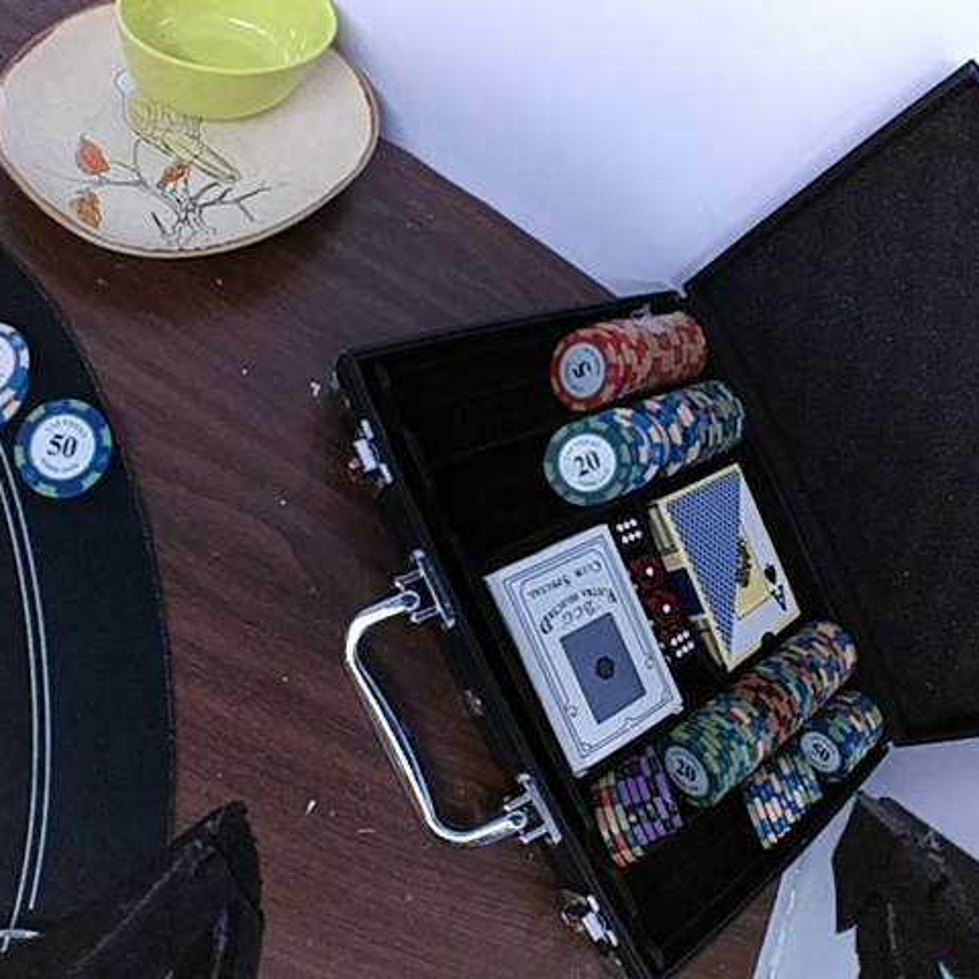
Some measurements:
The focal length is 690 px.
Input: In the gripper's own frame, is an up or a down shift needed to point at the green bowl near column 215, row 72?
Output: up
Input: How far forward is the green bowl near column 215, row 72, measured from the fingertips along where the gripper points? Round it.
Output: 0.23 m
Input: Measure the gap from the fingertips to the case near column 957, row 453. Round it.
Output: 0.29 m
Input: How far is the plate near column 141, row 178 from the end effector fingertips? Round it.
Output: 0.32 m
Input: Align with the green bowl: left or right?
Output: left
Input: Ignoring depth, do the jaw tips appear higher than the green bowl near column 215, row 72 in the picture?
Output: no
